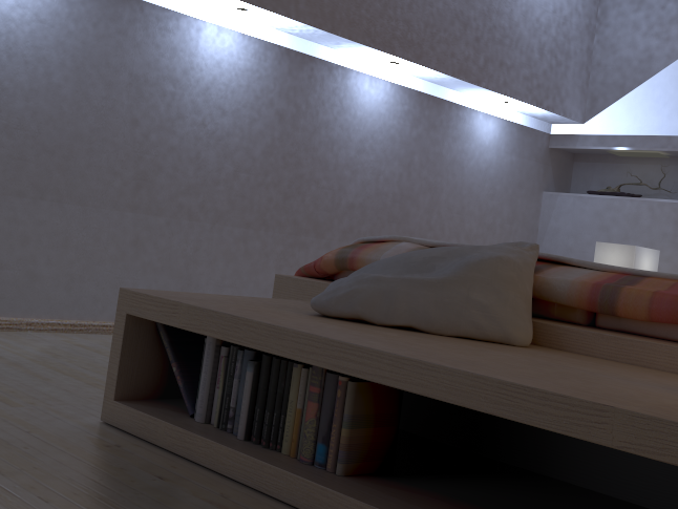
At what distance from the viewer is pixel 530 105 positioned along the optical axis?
16.8 ft

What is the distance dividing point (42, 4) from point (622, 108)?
3.37 meters

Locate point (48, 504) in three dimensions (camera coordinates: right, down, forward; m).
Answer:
(-0.46, 0.39, 1.50)

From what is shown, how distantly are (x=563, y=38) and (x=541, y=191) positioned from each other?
938 millimetres

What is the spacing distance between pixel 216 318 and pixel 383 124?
9.52 feet

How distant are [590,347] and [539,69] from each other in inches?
135

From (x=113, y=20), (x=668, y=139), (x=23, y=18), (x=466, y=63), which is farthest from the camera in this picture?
(x=668, y=139)

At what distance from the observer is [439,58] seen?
4.52 meters

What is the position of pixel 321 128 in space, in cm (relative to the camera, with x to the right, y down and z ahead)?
(-8, -59, 433)

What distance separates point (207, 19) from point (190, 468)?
2.44 m

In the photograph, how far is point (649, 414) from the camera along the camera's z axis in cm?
122

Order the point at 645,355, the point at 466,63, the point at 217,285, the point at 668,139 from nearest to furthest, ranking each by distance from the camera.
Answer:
the point at 645,355 → the point at 217,285 → the point at 466,63 → the point at 668,139

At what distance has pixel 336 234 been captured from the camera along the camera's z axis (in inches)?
176

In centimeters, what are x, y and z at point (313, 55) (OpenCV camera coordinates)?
(-12, -92, 425)

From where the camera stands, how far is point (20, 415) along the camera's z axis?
209 cm

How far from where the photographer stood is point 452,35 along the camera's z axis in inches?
180

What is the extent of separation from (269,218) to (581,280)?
223 centimetres

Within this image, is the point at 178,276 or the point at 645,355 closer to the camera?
the point at 645,355

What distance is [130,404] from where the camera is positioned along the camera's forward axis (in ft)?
6.84

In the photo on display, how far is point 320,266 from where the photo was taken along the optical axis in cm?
271

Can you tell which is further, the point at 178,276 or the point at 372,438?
the point at 178,276

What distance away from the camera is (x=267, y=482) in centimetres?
172
